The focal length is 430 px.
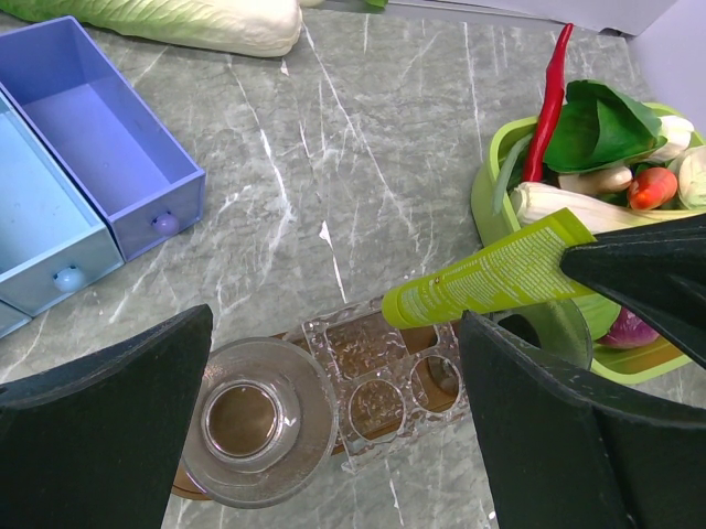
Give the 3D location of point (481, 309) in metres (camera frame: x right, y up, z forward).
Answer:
(0.066, -0.021, 0.220)

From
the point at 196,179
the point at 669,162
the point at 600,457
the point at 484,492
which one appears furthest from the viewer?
the point at 669,162

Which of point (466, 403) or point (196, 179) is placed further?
point (196, 179)

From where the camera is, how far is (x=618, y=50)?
69.3cm

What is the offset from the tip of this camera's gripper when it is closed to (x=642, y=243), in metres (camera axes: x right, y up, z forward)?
(0.108, 0.026, 0.001)

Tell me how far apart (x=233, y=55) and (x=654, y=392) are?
593 mm

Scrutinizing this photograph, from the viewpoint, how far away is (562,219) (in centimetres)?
16.4

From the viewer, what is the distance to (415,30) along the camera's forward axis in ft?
1.82

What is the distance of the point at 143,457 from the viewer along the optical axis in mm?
102

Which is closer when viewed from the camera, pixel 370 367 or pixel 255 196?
pixel 370 367

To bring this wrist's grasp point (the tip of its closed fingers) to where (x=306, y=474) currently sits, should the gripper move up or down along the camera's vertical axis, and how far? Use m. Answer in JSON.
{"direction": "down", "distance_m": 0.089}

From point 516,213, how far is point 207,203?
282mm

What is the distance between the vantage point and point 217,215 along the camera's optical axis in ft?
1.27

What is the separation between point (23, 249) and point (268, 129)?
0.24 meters

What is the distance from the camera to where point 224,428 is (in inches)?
12.05

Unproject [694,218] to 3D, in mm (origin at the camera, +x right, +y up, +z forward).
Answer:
(115, 16, 144)

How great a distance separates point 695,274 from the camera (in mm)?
140

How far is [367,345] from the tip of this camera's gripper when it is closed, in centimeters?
13.4

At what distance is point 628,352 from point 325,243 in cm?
32.8

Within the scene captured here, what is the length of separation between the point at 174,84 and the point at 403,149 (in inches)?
9.58

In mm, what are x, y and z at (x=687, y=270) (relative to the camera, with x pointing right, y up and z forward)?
(110, -1, 140)

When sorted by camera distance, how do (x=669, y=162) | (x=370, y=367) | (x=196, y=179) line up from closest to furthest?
1. (x=370, y=367)
2. (x=196, y=179)
3. (x=669, y=162)

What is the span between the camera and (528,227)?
0.17 metres

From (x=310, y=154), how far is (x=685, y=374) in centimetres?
50.4

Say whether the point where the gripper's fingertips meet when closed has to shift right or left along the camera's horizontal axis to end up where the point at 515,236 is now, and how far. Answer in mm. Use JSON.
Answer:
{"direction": "right", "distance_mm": 75}

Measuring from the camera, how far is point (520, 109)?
568 mm

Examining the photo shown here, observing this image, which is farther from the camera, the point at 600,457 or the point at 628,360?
the point at 628,360
